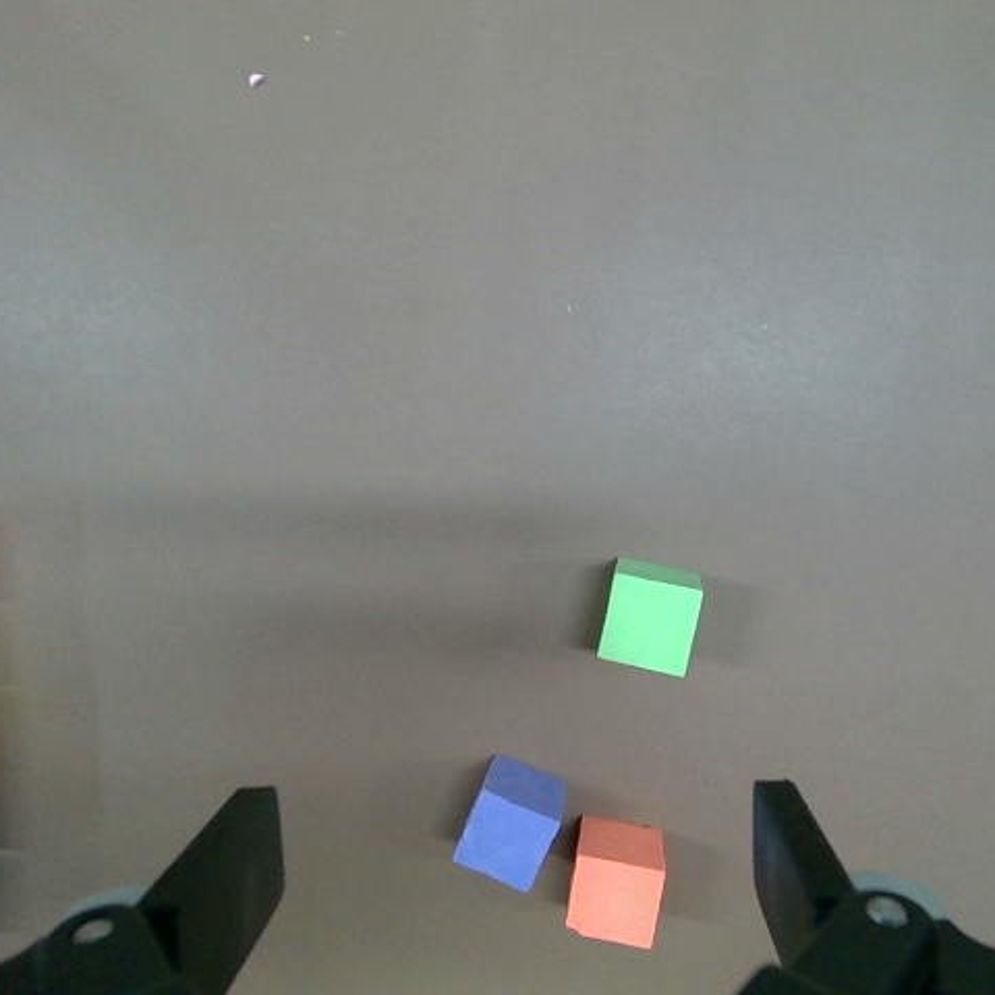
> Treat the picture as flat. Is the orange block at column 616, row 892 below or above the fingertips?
below
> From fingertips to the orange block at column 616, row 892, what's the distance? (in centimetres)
44.7 cm
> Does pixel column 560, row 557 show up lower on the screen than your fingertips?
no
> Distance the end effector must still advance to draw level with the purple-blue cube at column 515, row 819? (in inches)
14.4 in
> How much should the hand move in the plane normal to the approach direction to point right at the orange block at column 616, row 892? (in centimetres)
right: 4.5 cm; down: 25.6 cm
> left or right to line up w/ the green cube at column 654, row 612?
right
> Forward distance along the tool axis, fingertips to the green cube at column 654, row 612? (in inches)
14.2 in
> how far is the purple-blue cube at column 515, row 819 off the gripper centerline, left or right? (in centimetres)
left: 2.5 cm
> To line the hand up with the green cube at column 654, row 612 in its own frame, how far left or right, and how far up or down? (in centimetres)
right: 6.8 cm; down: 5.6 cm
